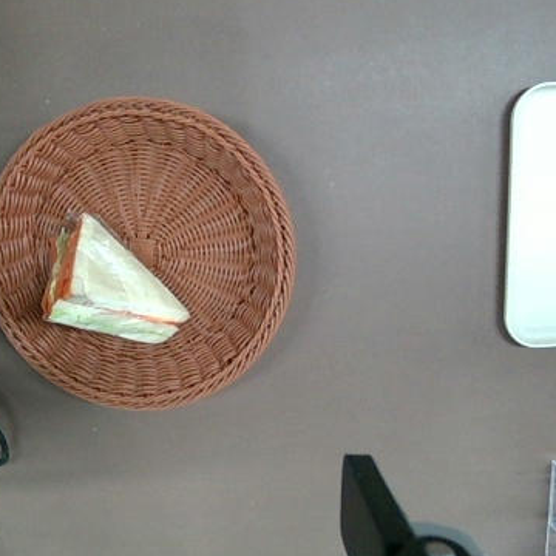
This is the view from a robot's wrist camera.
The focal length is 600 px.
If the sandwich slid sideways at a constant speed, which way, left or right, would get it out of the photo later?
right
Which word, right or left, makes 'the sandwich is not to the ___ of the gripper' false from the camera's view?
left
Would the test x > width / 2 evaluate to true for the woven basket at (161, 170)?
no
Rotate the picture 90 degrees anticlockwise: which edge, bottom or top, is the woven basket at (161, 170) now closer to?
bottom
